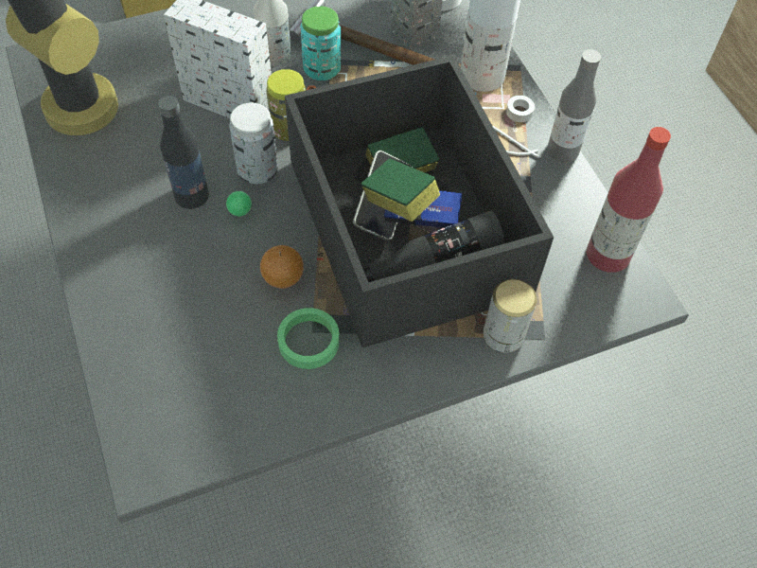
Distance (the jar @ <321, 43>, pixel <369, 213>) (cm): 37
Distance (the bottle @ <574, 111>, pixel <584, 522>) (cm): 97
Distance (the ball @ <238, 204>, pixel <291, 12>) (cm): 52
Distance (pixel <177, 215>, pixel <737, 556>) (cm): 141
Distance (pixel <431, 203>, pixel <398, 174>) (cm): 7
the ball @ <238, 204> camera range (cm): 150
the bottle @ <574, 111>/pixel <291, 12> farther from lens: pixel <291, 12>
